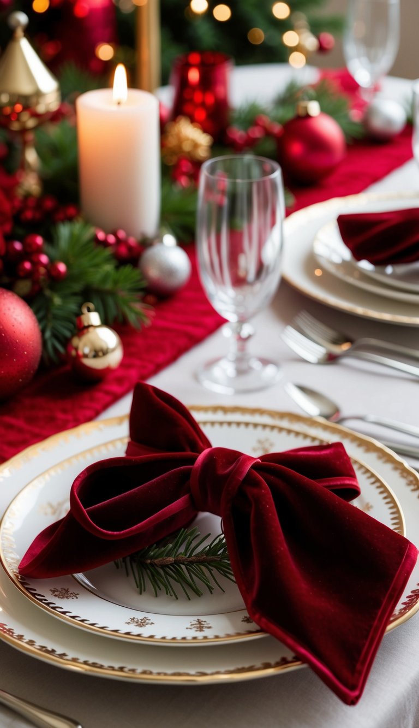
To grasp the pine sprig on plate, the gripper must open about forty millimetres.
To grasp the white pillar candle, the gripper must open about seventy millimetres.
To grasp the red mercury glass votive at (x=202, y=89), the gripper must open about sixty millimetres.
To grasp the red glitter bauble at (x=310, y=144), the gripper must open about seventy-one millimetres.
To grasp the crystal wine glass at (x=239, y=259), the gripper must open about sixty-four millimetres.
In camera coordinates, the crystal wine glass at (x=239, y=259) has a depth of nine hundred eighty-eight millimetres.
Between the pine sprig on plate and the red mercury glass votive at (x=202, y=89), the greater distance from the camera belongs to the red mercury glass votive.
